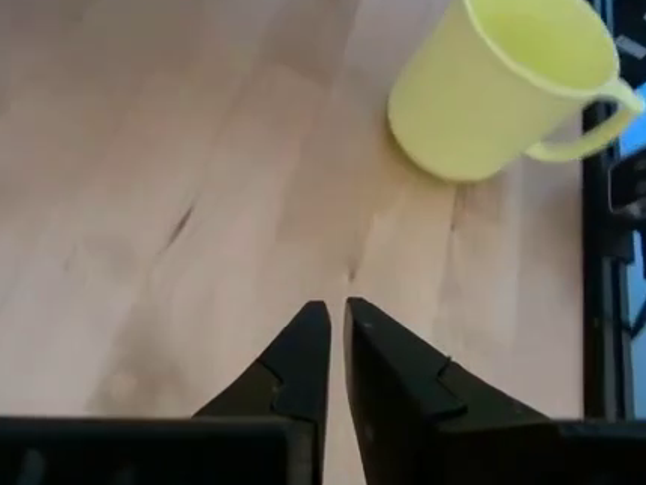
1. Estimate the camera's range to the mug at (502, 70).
22.7 centimeters
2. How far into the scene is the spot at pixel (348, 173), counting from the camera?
27.5 centimeters
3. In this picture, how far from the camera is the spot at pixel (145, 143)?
23.5 centimeters
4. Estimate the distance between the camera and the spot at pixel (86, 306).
19.4 centimeters
